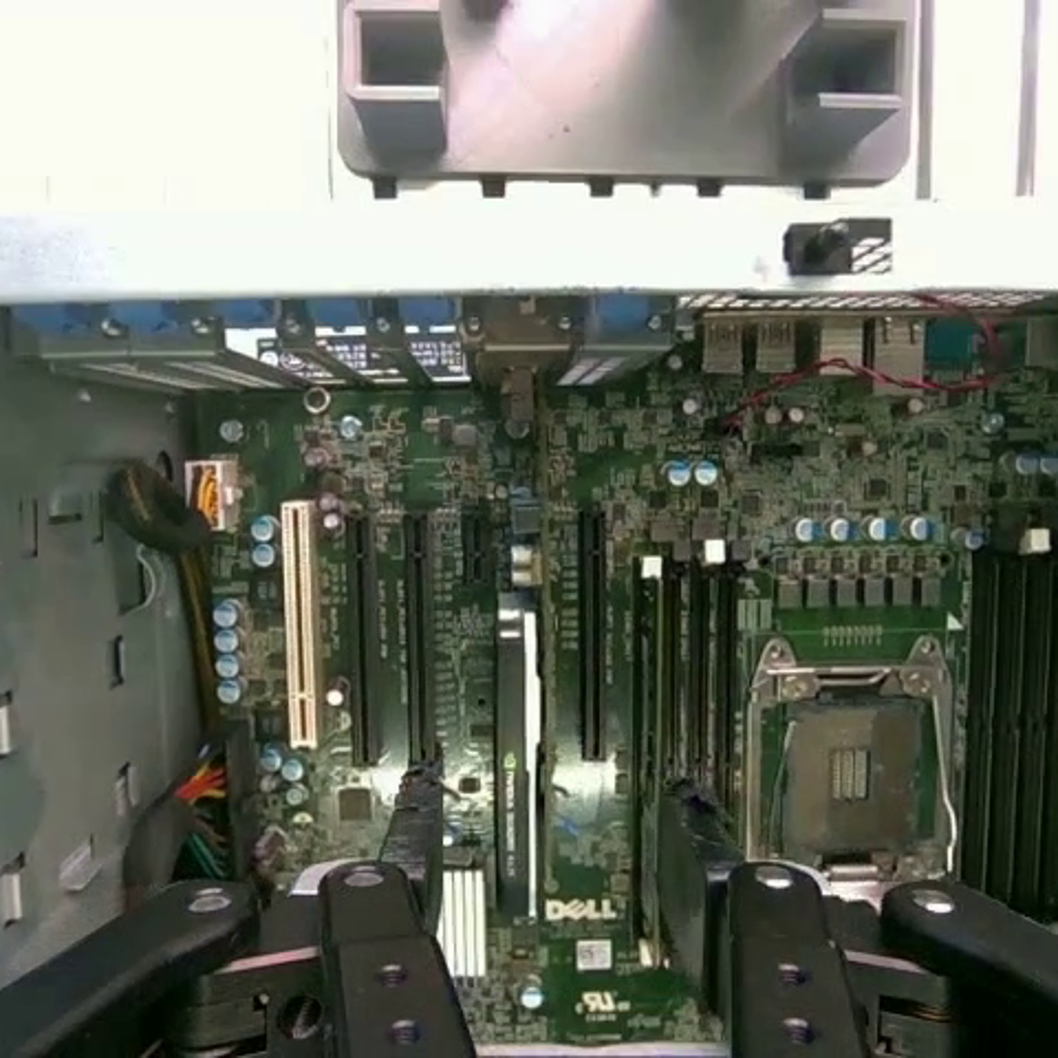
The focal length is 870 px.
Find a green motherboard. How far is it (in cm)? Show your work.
Pixel: (693, 578)
Endpoints: (253, 730), (969, 665)
Span in pixels = sqrt((969 - 253)**2 + (730 - 665)**2) = 719 px
True span ~ 26.2 cm
Distance = focal length * true span / span in pixels = 870 * 26.2 / 719 = 31.7 cm
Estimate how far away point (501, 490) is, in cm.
30.7
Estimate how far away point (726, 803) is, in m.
0.319
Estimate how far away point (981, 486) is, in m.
0.312
